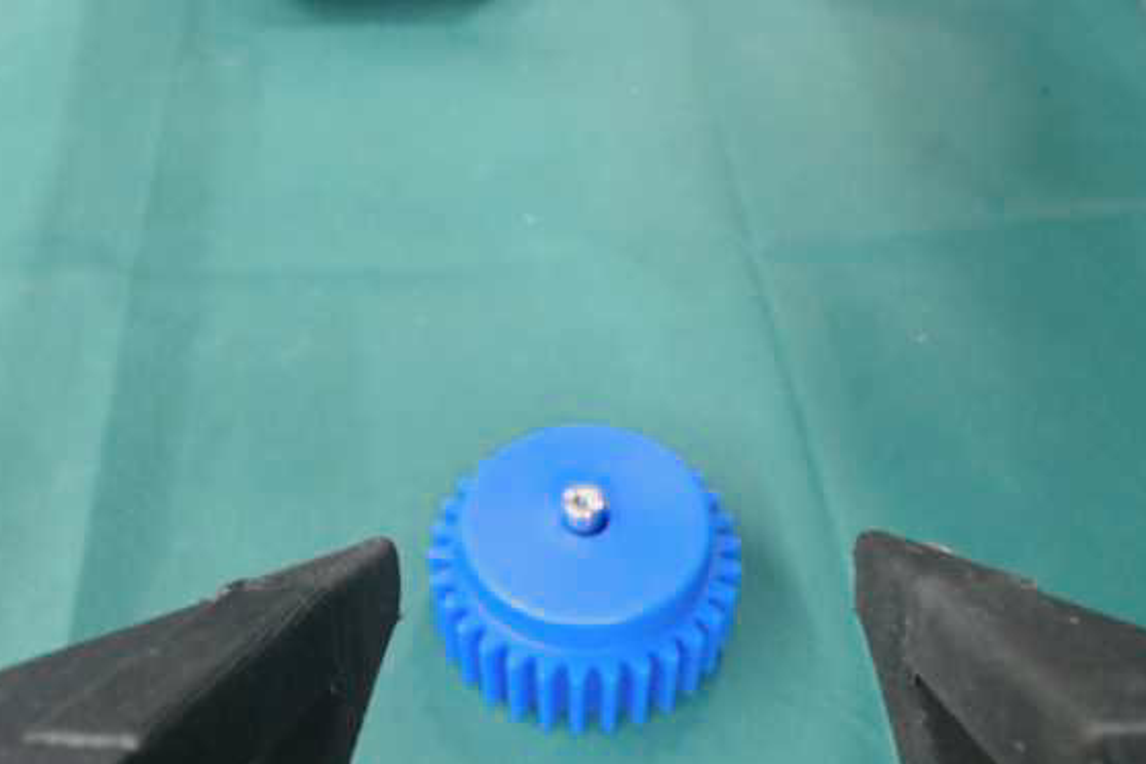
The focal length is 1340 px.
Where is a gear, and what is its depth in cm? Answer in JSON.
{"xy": [586, 569], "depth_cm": 37.0}
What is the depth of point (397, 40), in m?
0.583
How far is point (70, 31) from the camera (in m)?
0.579
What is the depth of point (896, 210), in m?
0.523
